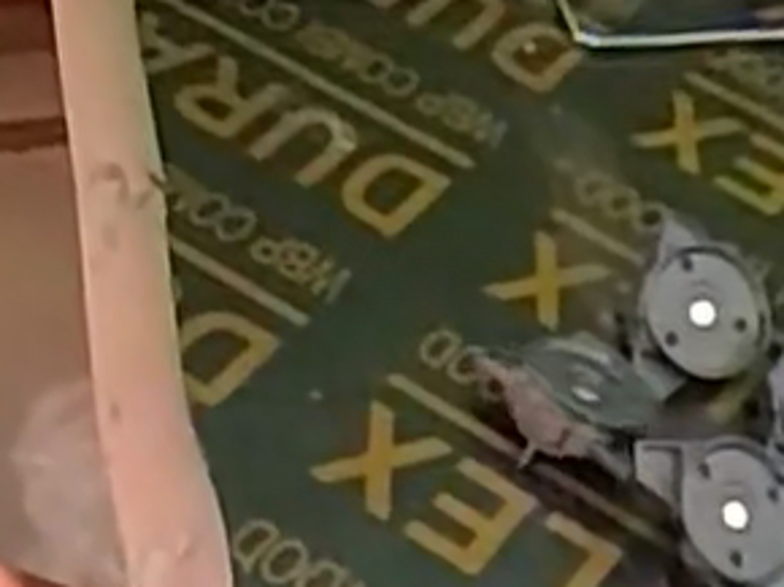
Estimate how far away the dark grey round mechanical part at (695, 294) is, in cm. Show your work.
Endpoints: (665, 213), (665, 398)
Actual span ≈ 5.8 cm
Span in pixels = 398 - 213 = 185 px
Focal length ≈ 1790 px
Distance from the camera = focal length · actual span / span in pixels = 1790 · 5.8 / 185 = 56.1 cm
